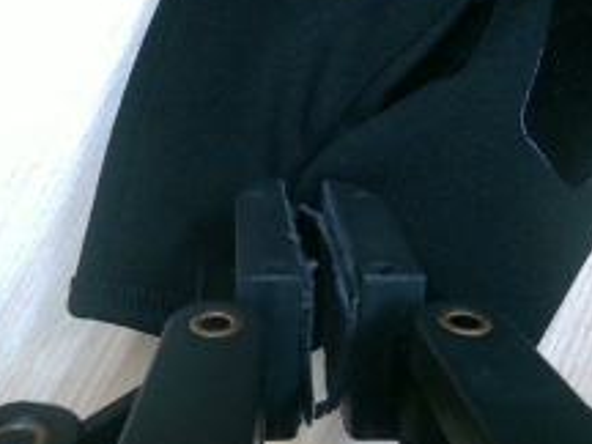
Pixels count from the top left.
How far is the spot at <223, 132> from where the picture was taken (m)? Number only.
0.121

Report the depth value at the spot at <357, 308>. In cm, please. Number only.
8.3

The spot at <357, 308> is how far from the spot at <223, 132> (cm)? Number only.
5.4

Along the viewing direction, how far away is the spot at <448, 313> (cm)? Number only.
8.0

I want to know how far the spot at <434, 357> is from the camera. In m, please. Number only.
0.072

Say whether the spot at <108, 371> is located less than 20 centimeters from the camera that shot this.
yes

